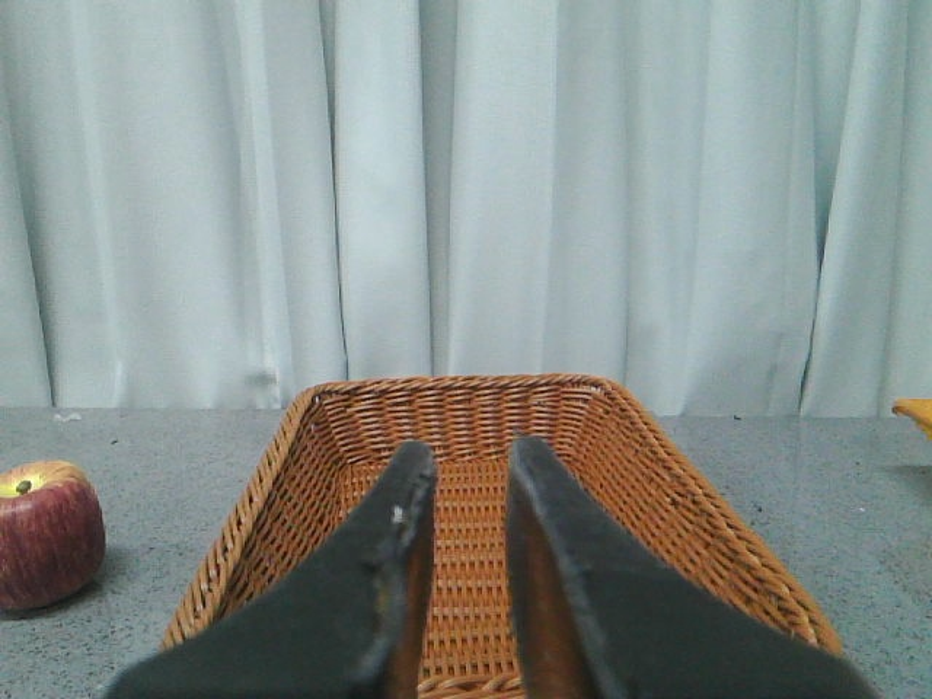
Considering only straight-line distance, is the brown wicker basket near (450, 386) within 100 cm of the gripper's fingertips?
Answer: yep
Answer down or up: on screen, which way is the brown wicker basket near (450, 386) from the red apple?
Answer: up
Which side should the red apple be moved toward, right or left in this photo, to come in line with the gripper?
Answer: right
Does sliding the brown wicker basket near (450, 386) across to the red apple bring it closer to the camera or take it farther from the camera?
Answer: closer
